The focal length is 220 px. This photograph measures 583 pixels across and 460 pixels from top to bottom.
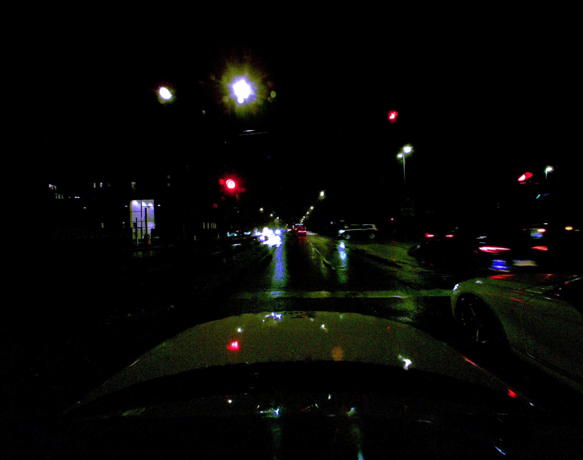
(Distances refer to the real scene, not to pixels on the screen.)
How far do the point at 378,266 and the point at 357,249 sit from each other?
22.1 feet

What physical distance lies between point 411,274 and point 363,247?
30.3 feet

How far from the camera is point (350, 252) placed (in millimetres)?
13337

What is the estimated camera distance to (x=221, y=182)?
8751 millimetres

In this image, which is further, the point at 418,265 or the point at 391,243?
the point at 391,243

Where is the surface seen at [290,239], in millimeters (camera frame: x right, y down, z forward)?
(-921, 2084, 42454)

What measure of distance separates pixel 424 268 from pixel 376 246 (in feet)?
31.7

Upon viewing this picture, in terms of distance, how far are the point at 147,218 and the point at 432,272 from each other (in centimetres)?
3220

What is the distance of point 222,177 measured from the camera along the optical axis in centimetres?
884

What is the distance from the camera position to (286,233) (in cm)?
4241

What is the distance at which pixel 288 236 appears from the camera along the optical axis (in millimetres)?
42416

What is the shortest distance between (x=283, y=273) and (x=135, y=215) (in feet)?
93.8

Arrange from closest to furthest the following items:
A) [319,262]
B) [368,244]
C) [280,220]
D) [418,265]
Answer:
[418,265]
[319,262]
[368,244]
[280,220]

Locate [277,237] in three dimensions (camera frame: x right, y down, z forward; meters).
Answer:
(-3.58, 1.73, 42.21)

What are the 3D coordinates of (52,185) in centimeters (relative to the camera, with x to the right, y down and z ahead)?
(-330, -58, 296)

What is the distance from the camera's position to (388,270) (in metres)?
7.93

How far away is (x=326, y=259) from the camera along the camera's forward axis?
35.6ft

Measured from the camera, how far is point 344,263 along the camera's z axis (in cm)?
974

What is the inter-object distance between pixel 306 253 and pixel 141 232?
32.3 m

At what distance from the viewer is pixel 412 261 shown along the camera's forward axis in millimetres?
9797

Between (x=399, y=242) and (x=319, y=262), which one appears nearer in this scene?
(x=319, y=262)

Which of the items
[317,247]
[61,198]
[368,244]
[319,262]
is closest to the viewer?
[61,198]

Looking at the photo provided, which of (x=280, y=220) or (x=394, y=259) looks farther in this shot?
(x=280, y=220)
